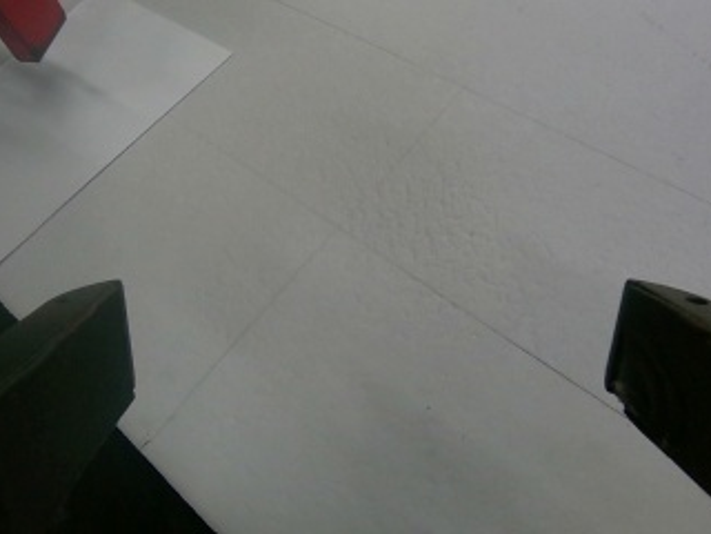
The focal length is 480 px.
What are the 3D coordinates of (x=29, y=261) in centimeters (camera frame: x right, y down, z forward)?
(-13.6, -0.2, 19.3)

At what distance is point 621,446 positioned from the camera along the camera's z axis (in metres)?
0.157

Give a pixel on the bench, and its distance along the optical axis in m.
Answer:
(474, 201), 0.198 m

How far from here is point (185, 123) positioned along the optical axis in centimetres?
22.2

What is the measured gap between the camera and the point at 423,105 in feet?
0.724

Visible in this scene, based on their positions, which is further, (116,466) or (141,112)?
(141,112)

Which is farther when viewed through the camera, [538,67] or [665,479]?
[538,67]

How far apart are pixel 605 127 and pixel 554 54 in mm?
47

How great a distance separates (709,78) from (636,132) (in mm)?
46

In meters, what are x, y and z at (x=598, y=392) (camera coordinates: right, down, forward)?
(0.080, 0.041, 0.164)

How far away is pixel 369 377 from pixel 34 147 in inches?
7.52

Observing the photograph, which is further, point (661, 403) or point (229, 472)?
point (229, 472)

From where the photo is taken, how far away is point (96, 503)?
0.149 metres

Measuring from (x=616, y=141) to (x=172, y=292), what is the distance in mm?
192

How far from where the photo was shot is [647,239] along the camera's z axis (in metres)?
0.188

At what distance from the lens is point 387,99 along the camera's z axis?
22.3 centimetres

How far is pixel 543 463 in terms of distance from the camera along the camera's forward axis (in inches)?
6.12

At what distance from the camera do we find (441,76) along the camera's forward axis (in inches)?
8.97
